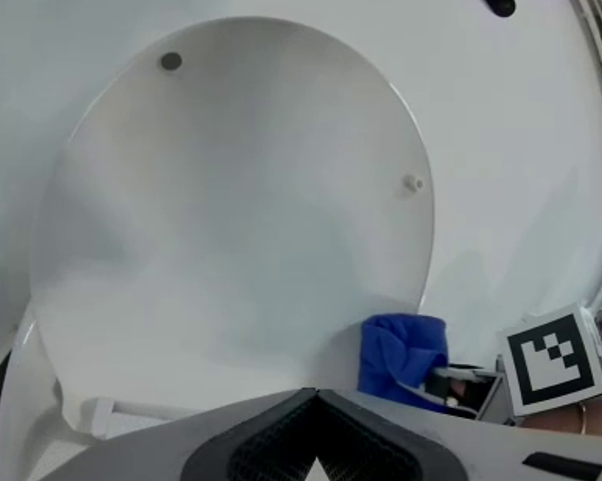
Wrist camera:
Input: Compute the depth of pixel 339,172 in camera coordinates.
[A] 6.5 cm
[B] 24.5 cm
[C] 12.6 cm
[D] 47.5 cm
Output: B
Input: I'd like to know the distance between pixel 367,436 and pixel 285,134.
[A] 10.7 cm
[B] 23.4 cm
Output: B
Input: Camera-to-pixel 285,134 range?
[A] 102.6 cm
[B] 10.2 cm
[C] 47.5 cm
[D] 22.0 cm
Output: D
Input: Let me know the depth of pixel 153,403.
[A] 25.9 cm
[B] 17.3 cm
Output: B
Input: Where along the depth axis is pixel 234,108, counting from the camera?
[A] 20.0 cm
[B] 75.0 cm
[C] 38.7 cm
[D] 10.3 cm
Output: A
